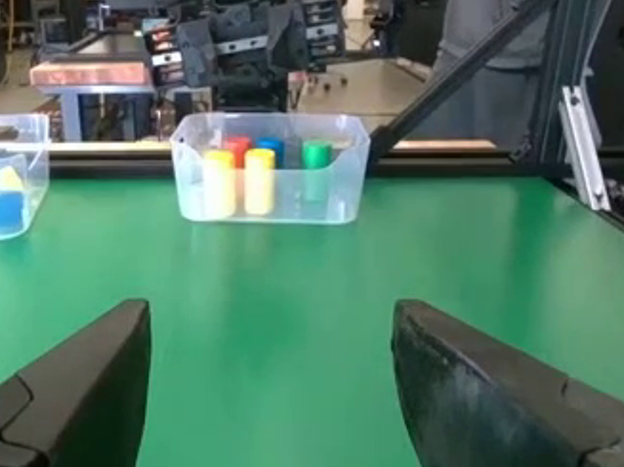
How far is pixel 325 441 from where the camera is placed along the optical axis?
13.30 inches

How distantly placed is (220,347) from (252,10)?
311 mm

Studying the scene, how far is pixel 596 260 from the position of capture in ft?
1.882

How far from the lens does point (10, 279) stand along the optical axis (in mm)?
484

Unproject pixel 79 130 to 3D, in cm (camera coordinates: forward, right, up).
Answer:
(174.9, -68.8, 30.5)

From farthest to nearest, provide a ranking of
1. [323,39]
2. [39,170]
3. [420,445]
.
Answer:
[39,170] → [323,39] → [420,445]

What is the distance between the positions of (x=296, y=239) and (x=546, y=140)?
0.370 m

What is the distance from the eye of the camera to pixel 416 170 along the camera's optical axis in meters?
0.774

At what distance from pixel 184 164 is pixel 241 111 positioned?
0.148 meters

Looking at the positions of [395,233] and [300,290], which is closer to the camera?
[300,290]

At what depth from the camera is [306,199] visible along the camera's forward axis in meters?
0.607

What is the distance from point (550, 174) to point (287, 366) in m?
0.516

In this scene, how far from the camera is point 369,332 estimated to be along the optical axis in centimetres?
44.2

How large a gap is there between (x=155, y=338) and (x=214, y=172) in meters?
0.217

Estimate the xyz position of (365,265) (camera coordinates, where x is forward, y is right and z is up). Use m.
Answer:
(0.538, 0.043, -0.027)

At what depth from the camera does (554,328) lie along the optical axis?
46.2 cm

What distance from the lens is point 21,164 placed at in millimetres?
549

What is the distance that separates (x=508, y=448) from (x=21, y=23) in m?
5.407

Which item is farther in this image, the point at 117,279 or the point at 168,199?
the point at 168,199

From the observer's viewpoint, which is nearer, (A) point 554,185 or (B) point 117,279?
(B) point 117,279

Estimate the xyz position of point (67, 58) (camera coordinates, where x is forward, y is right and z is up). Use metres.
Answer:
(1.779, -0.738, 0.533)

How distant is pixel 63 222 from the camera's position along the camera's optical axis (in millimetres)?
599

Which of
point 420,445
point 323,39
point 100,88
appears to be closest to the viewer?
point 420,445
